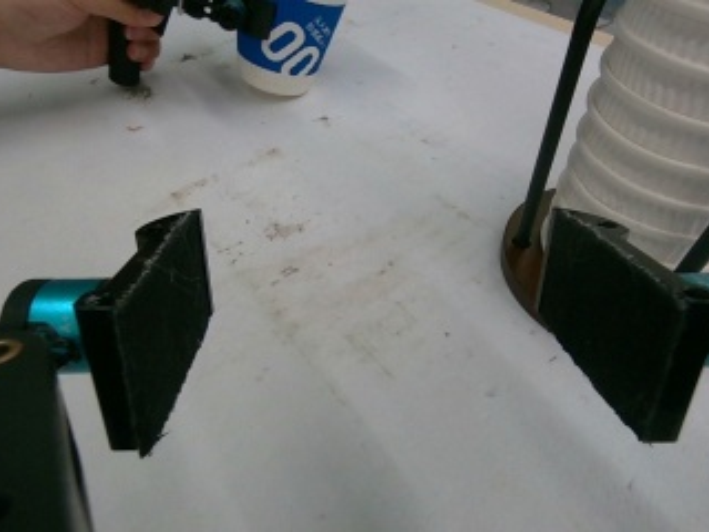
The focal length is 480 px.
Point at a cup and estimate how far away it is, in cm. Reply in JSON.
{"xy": [280, 60], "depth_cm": 33.3}
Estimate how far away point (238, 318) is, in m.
0.224
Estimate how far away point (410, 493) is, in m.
0.168
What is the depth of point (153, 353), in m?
0.083
